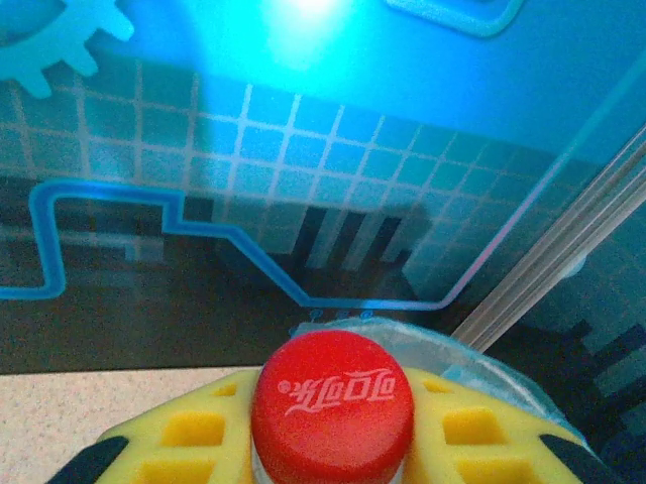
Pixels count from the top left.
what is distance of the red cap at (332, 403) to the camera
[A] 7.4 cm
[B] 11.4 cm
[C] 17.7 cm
[A] 7.4 cm
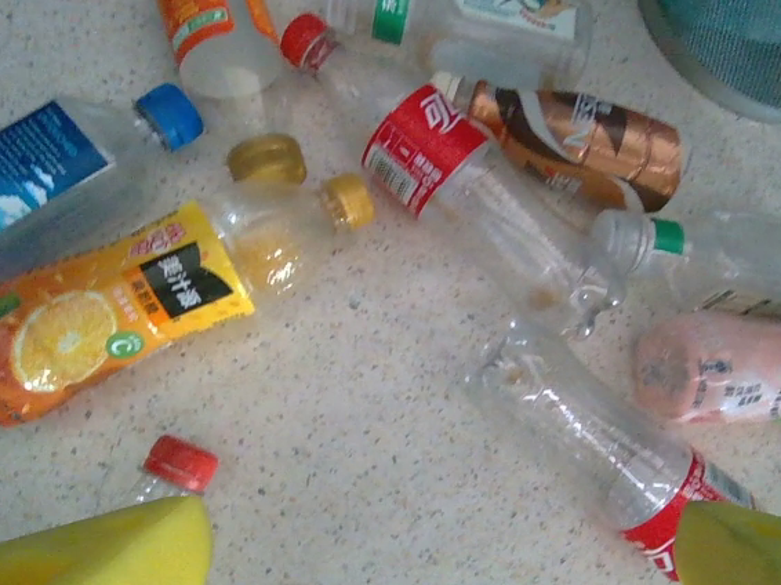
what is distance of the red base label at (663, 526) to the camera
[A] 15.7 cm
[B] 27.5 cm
[B] 27.5 cm
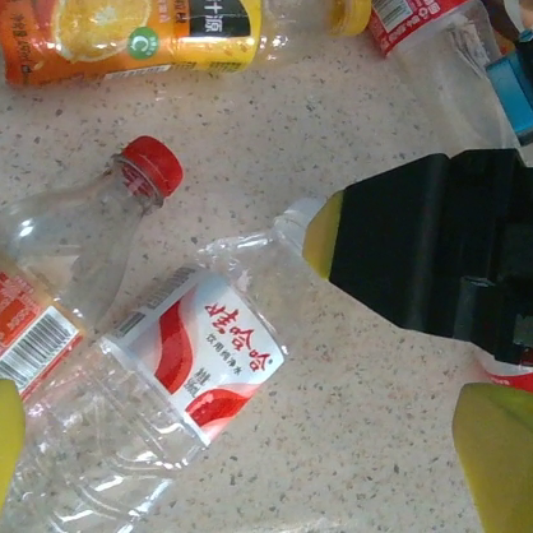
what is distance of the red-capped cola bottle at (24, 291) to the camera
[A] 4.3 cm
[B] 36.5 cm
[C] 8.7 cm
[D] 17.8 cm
[D] 17.8 cm
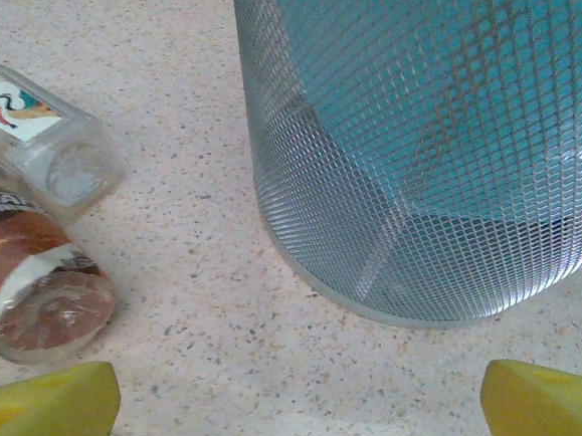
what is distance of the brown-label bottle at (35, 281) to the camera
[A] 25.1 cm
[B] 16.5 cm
[B] 16.5 cm
